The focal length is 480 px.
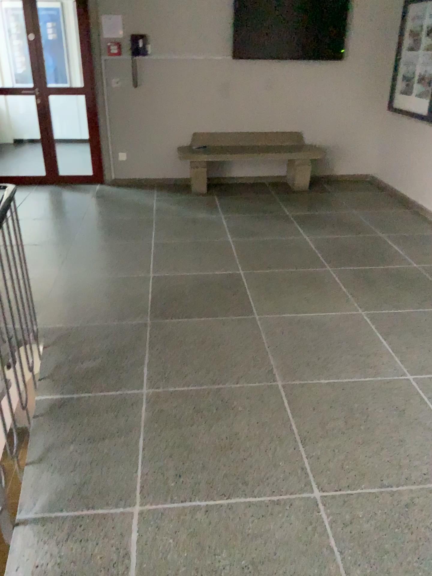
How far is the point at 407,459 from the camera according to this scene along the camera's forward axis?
200 centimetres

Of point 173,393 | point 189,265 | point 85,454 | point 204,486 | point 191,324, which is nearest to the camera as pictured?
point 204,486

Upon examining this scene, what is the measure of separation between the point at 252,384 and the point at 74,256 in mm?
2093

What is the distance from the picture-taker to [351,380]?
8.10 feet

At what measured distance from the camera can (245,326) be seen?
9.68ft

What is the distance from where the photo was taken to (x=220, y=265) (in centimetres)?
376

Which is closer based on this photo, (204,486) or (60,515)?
(60,515)

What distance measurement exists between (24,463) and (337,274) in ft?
8.27

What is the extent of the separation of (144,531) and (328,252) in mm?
2857

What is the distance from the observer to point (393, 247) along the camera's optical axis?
4.11 m

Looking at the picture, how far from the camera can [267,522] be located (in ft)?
5.64

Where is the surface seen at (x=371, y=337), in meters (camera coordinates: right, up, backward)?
(0.93, -0.33, -2.84)

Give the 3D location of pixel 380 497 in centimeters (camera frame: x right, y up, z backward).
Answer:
(63, -82, -182)

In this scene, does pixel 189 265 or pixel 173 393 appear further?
pixel 189 265

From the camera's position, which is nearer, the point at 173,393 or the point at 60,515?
the point at 60,515

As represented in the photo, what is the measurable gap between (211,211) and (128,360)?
8.62 ft

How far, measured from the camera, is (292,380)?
2.47 metres

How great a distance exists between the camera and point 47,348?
2723 millimetres

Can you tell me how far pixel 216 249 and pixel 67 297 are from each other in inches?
52.3

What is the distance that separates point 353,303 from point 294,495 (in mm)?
1666

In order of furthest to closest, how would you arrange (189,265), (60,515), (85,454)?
(189,265)
(85,454)
(60,515)

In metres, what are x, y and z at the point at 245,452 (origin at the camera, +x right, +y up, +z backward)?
(0.13, -0.72, -2.02)

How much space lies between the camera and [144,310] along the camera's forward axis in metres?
3.11
